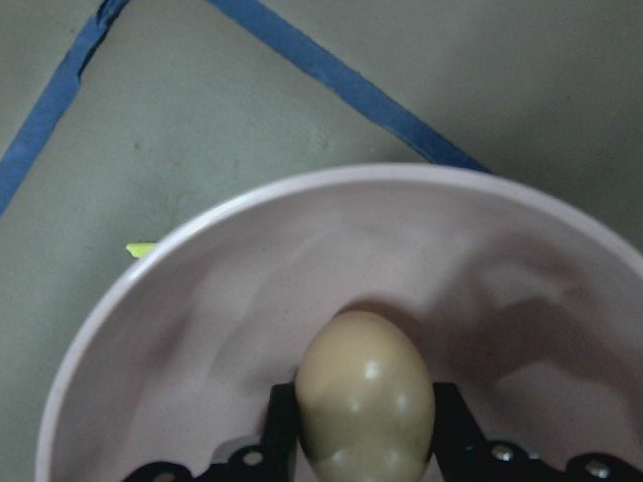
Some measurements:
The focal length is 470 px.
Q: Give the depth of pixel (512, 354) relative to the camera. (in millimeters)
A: Estimated at 145 millimeters.
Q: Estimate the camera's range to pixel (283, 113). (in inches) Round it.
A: About 6 inches from the camera.
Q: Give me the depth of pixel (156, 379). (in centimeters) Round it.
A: I'd estimate 13 centimeters.
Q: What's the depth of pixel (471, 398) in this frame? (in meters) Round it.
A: Somewhere near 0.16 meters.
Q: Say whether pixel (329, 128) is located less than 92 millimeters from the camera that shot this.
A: No.
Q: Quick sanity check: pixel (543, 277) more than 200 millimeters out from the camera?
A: No.
